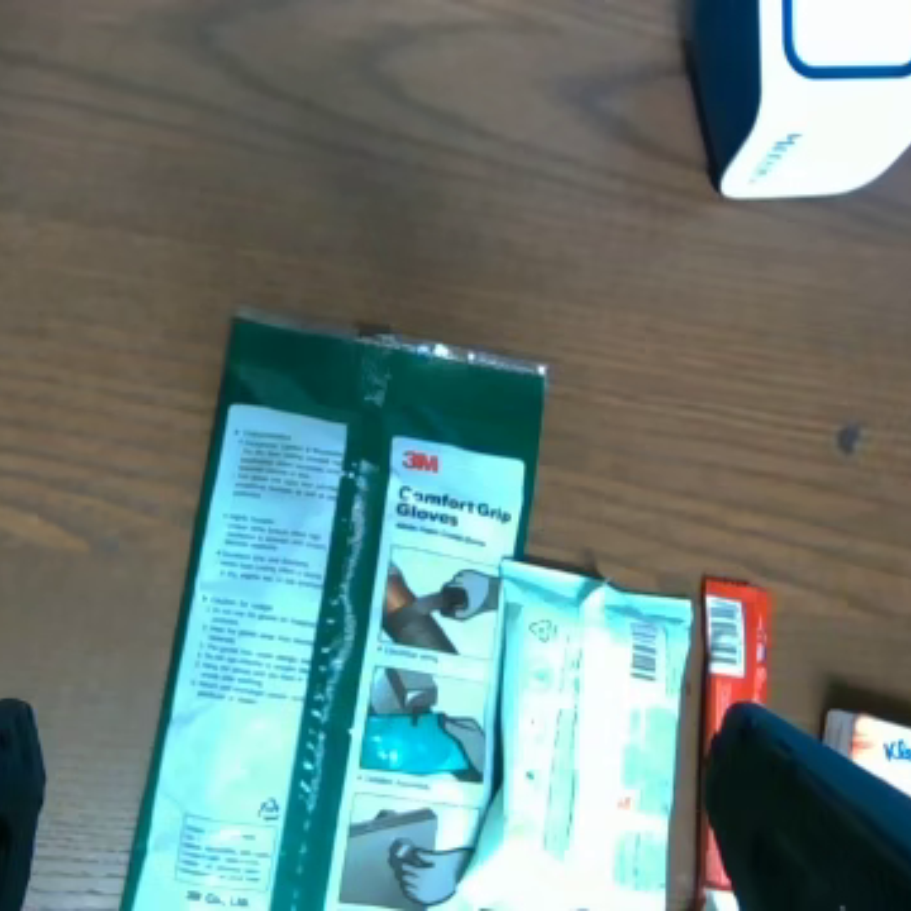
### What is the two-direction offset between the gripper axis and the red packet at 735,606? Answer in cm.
right: 15.9 cm, down: 14.2 cm

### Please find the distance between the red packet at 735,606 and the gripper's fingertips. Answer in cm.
30.7 cm

